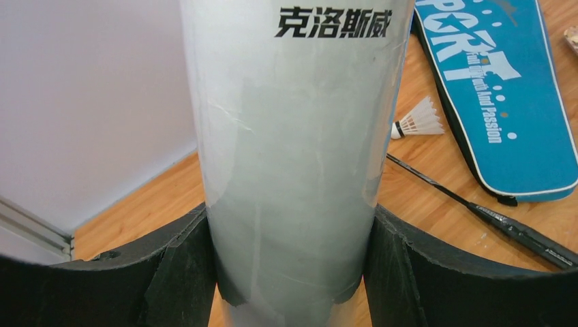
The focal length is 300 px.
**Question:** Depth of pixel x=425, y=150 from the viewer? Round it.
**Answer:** Pixel x=425, y=150 is at a depth of 18 inches.

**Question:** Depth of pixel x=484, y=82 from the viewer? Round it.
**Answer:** Pixel x=484, y=82 is at a depth of 19 inches.

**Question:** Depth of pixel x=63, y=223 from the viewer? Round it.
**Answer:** Pixel x=63, y=223 is at a depth of 24 inches.

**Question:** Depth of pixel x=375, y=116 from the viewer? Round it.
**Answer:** Pixel x=375, y=116 is at a depth of 3 inches.

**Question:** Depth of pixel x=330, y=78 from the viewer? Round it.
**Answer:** Pixel x=330, y=78 is at a depth of 3 inches.

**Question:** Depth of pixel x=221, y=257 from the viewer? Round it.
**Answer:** Pixel x=221, y=257 is at a depth of 4 inches.

